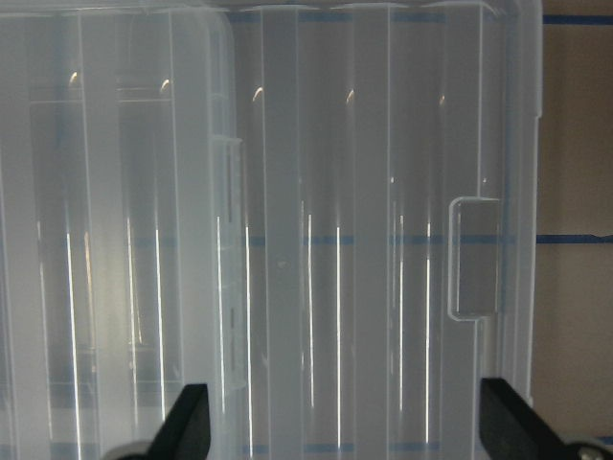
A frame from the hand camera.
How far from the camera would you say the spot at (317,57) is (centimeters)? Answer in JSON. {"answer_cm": 47.3}
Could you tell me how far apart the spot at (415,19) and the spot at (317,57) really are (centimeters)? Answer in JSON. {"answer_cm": 11.2}
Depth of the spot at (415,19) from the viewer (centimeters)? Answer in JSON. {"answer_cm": 47.3}
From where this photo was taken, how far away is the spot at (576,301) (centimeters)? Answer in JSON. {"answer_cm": 50.3}
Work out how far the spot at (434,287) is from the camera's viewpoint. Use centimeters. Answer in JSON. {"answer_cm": 49.8}
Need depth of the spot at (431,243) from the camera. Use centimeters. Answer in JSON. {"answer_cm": 49.4}
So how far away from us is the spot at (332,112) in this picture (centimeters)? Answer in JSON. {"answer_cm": 47.9}
